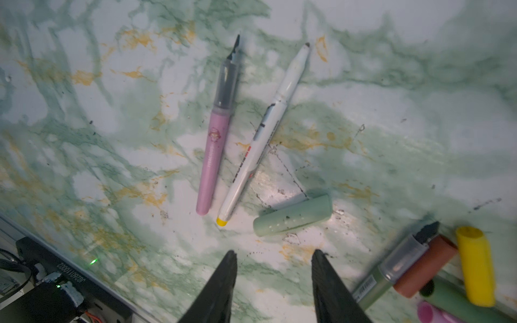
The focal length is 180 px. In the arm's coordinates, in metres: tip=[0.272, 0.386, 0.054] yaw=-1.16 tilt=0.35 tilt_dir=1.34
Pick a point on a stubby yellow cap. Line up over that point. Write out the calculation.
Stubby yellow cap: pixel (474, 262)
Spot straight below the gripper: (283, 224)
Offset right in the picture ≈ 0.106 m
Offset up in the picture ≈ -0.006 m
Picture right, in the arm's axes = (cos(yaw), sin(yaw)) = (cos(-1.16), sin(-1.16)) = (0.399, -0.917)
Picture up, in the arm's axes = (-sin(yaw), cos(yaw)) = (0.917, 0.399)
Move = offset right × picture right + offset up × picture up = 0.106 × (0.399, -0.917) + (-0.006) × (0.917, 0.399) = (0.037, -0.100) m
Target = tip + move = (0.272, 0.386) + (0.037, -0.100) = (0.309, 0.286) m
Distance to move = √(0.037² + (-0.100)²) = 0.107 m
Lined up already (within 0.02 m)? 0.107 ≥ 0.02, so no
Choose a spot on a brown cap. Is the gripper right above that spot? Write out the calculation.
Brown cap: pixel (425, 268)
Spot straight below the gripper: (283, 224)
Offset right in the picture ≈ 0.085 m
Offset up in the picture ≈ -0.015 m
Picture right, in the arm's axes = (cos(yaw), sin(yaw)) = (cos(-1.16), sin(-1.16)) = (0.399, -0.917)
Picture up, in the arm's axes = (-sin(yaw), cos(yaw)) = (0.917, 0.399)
Move = offset right × picture right + offset up × picture up = 0.085 × (0.399, -0.917) + (-0.015) × (0.917, 0.399) = (0.020, -0.084) m
Target = tip + move = (0.272, 0.386) + (0.020, -0.084) = (0.292, 0.302) m
Distance to move = √(0.020² + (-0.084)²) = 0.086 m
Lined up (within 0.02 m)? 0.086 ≥ 0.02, so no
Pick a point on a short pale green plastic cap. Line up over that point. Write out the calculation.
Short pale green plastic cap: pixel (293, 215)
Spot straight below the gripper: (283, 224)
Offset right in the picture ≈ 0.008 m
Offset up in the picture ≈ 0.008 m
Picture right, in the arm's axes = (cos(yaw), sin(yaw)) = (cos(-1.16), sin(-1.16)) = (0.399, -0.917)
Picture up, in the arm's axes = (-sin(yaw), cos(yaw)) = (0.917, 0.399)
Move = offset right × picture right + offset up × picture up = 0.008 × (0.399, -0.917) + 0.008 × (0.917, 0.399) = (0.011, -0.004) m
Target = tip + move = (0.272, 0.386) + (0.011, -0.004) = (0.283, 0.382) m
Distance to move = √(0.011² + (-0.004)²) = 0.012 m
Lined up already (within 0.02 m)? 0.012 < 0.02, so yes
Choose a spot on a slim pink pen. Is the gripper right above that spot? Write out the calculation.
Slim pink pen: pixel (215, 151)
Spot straight below the gripper: (283, 224)
Offset right in the picture ≈ -0.048 m
Offset up in the picture ≈ 0.045 m
Picture right, in the arm's axes = (cos(yaw), sin(yaw)) = (cos(-1.16), sin(-1.16)) = (0.399, -0.917)
Picture up, in the arm's axes = (-sin(yaw), cos(yaw)) = (0.917, 0.399)
Move = offset right × picture right + offset up × picture up = -0.048 × (0.399, -0.917) + 0.045 × (0.917, 0.399) = (0.022, 0.062) m
Target = tip + move = (0.272, 0.386) + (0.022, 0.062) = (0.294, 0.448) m
Distance to move = √(0.022² + 0.062²) = 0.066 m
Lined up (within 0.02 m)? 0.066 ≥ 0.02, so no
